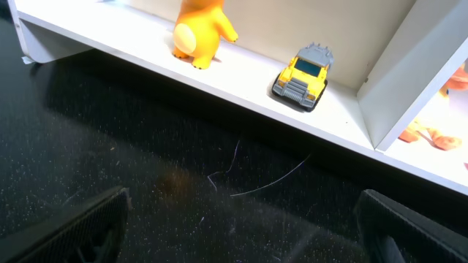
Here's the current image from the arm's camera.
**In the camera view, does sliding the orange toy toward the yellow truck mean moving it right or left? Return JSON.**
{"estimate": "right"}

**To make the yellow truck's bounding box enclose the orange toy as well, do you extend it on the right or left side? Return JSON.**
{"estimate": "left"}

